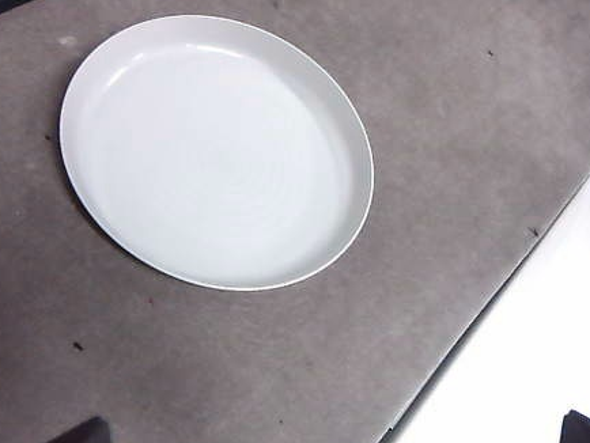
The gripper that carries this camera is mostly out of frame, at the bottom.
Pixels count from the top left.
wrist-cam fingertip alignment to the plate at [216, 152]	left: 3.0 inches, up: 0.5 inches
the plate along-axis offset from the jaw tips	11.0 inches
